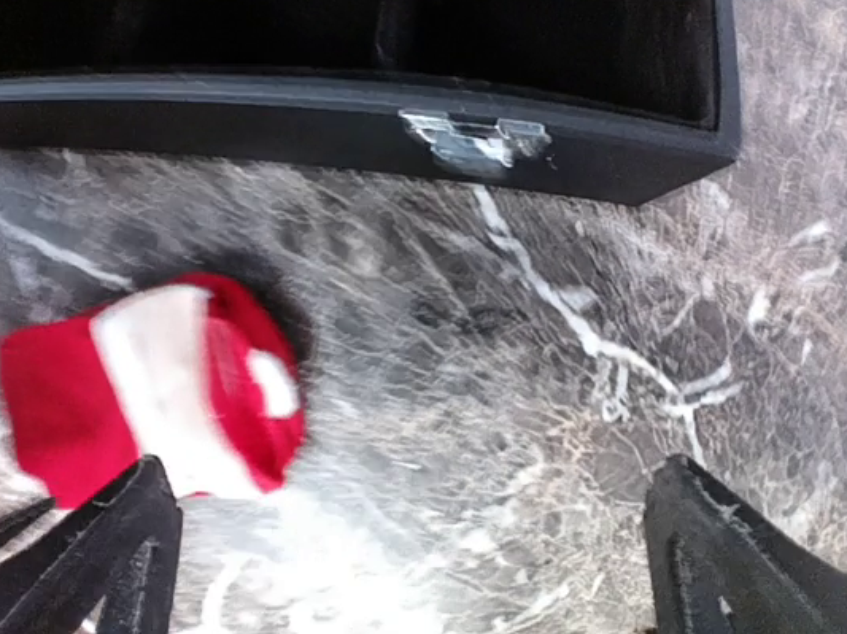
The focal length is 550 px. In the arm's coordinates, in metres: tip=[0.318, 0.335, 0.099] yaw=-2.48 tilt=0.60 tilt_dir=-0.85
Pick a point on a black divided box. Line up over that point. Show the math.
Black divided box: at (525, 32)
Going straight down, the gripper lands at: (424, 442)
Error right in the image ≈ 0.040 m
Error up in the image ≈ 0.146 m
Image right, in the arm's axes = (cos(yaw), sin(yaw)) = (cos(-2.48), sin(-2.48)) = (-0.789, -0.614)
Image up, in the arm's axes = (-sin(yaw), cos(yaw)) = (0.614, -0.789)
Move = error right · image right + error up · image up = 0.040 · (-0.789, -0.614) + 0.146 · (0.614, -0.789) = (0.058, -0.140) m
New position = tip + move = (0.318, 0.335) + (0.058, -0.140) = (0.376, 0.195) m
Distance to move = √(0.058² + (-0.140)²) = 0.152 m
Lined up before moving (within 0.02 m)? 0.152 ≥ 0.02, so no
